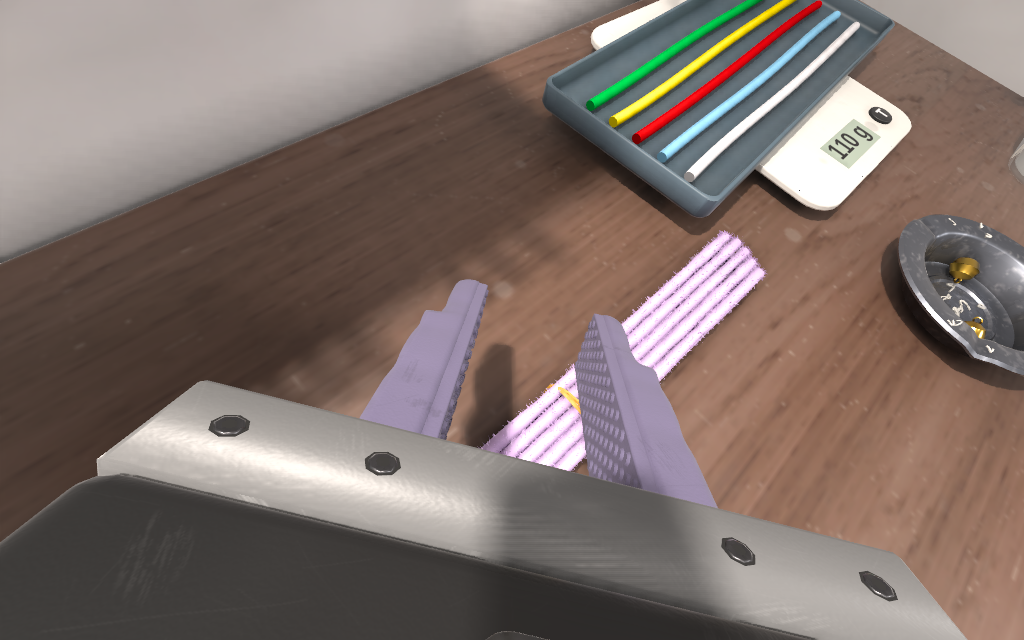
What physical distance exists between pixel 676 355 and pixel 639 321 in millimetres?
24

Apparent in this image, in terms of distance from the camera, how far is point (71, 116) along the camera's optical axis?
0.211 m

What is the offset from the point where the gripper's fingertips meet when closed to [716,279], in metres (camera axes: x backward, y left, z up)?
(-0.086, -0.104, 0.025)

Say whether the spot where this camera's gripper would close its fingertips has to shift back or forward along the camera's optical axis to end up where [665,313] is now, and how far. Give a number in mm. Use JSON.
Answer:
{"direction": "forward", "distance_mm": 69}

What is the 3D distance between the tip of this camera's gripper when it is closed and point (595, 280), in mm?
107

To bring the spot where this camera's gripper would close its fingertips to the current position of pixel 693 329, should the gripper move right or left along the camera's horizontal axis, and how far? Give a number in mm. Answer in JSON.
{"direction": "right", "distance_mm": 85}

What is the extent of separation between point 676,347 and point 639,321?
0.072 ft

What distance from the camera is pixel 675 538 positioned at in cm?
6.8

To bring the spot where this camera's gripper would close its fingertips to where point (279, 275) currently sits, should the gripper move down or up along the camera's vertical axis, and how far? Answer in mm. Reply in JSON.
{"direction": "up", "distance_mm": 25}

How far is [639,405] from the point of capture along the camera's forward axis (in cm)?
12.3

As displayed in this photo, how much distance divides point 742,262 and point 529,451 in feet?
0.576

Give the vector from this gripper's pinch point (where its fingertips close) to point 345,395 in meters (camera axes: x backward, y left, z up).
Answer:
(-0.039, 0.083, -0.031)

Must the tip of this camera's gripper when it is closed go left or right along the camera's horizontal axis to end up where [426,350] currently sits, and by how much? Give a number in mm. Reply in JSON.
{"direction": "left", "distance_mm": 28}

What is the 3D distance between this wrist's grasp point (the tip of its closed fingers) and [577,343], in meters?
0.079

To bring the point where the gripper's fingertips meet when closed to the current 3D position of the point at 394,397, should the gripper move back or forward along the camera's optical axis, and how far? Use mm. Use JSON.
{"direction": "back", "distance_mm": 86}

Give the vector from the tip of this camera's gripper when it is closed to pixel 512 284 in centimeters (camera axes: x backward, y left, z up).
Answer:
(-8.5, 0.7, 2.2)

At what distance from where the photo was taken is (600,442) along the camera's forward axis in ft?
0.421

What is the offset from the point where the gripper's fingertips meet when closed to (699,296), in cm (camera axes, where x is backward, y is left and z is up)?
(-7.8, -9.1, 1.5)

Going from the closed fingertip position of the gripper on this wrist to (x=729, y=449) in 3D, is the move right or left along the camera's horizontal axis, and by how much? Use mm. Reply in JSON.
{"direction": "right", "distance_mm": 99}

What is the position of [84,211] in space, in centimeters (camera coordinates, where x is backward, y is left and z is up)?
(-24.2, 20.7, 5.3)
